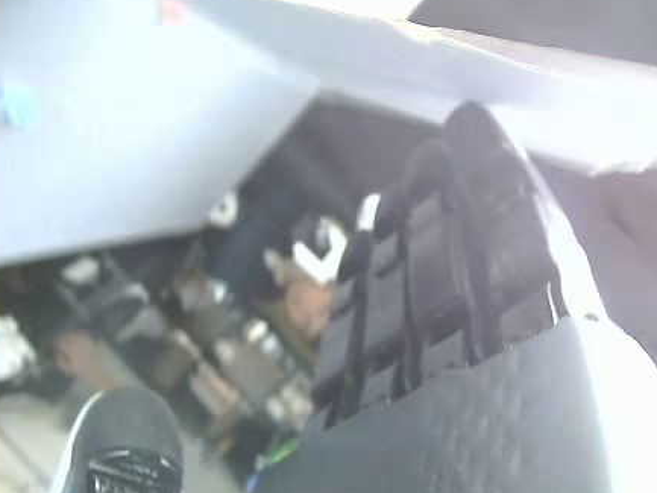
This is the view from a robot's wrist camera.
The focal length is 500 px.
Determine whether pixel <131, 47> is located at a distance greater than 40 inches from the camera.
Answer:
no
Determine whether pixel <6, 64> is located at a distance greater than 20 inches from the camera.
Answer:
no
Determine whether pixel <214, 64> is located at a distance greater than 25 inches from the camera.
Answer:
no
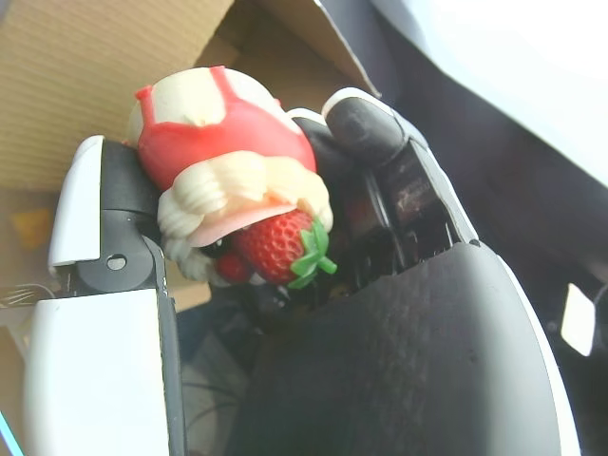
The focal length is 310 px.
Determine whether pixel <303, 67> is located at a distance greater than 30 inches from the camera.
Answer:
no
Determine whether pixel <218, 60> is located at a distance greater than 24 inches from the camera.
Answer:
no
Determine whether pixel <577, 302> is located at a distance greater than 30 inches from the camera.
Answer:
no
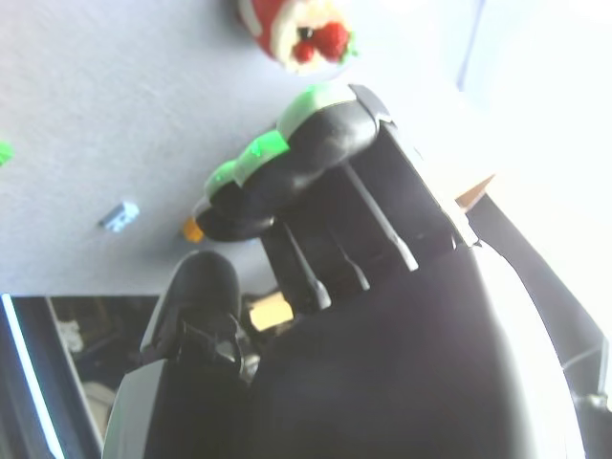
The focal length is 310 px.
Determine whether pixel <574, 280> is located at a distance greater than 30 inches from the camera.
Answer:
no
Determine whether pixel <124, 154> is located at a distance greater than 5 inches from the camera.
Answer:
yes
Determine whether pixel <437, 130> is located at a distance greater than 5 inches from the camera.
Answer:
yes
